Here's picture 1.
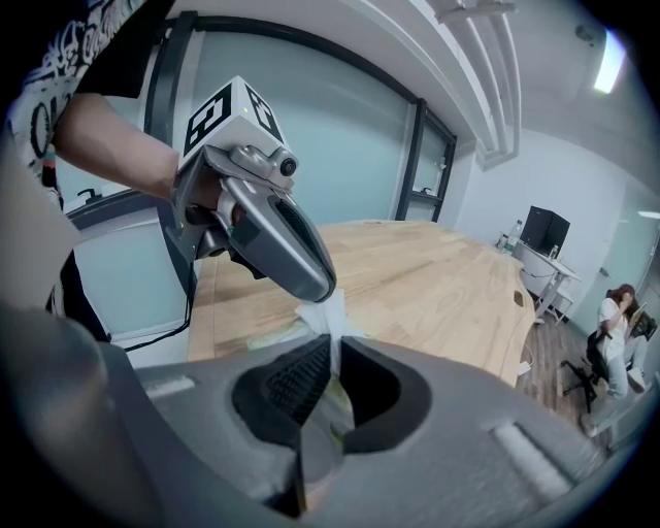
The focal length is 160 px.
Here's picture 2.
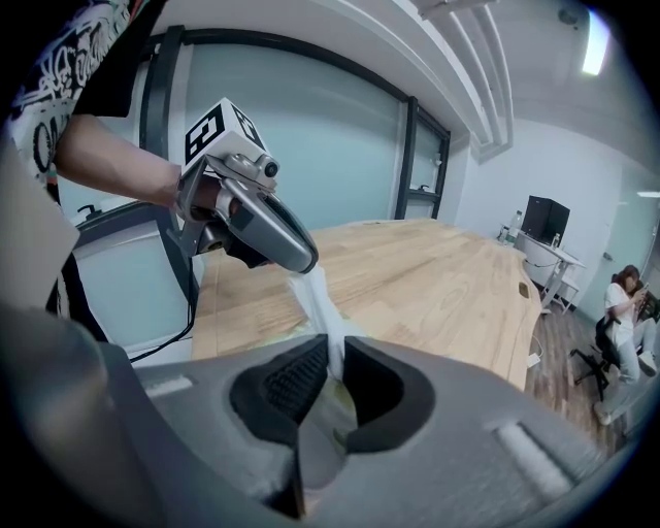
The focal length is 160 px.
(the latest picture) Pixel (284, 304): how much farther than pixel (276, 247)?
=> 12.4 centimetres.
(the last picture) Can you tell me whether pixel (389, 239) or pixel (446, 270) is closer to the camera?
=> Pixel (446, 270).
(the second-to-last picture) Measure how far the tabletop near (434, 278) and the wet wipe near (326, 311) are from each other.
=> 35.6 centimetres.
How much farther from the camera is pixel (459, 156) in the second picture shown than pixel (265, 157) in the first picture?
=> 133.8 centimetres.
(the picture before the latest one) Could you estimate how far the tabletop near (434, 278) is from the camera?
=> 35.9 centimetres.
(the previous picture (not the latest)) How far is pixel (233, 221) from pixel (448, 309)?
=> 36.3 centimetres.
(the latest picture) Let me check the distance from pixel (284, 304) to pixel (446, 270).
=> 41.3 centimetres.
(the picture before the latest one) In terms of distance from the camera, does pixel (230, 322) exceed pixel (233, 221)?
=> Yep.
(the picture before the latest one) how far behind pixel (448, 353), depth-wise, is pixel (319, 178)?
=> 78.1 centimetres.
